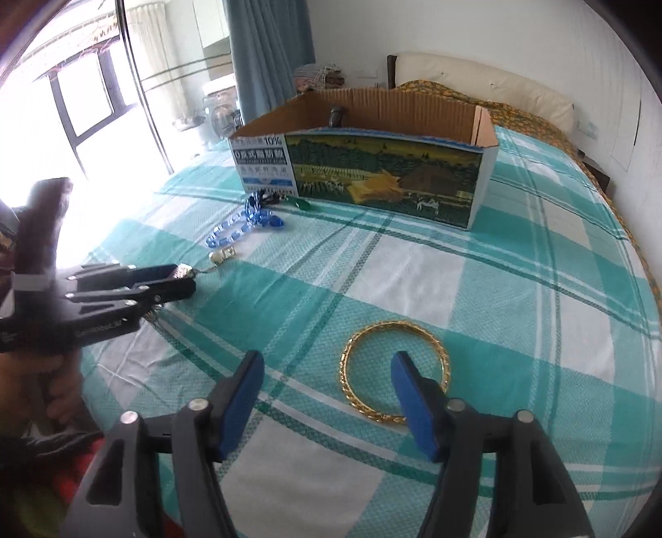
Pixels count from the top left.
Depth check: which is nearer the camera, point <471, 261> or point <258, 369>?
point <258, 369>
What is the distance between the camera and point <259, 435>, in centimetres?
13
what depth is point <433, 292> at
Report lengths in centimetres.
18
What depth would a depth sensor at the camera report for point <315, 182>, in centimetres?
25
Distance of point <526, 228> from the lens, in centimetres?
21
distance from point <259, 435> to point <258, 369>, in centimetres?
6
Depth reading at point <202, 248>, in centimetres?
25
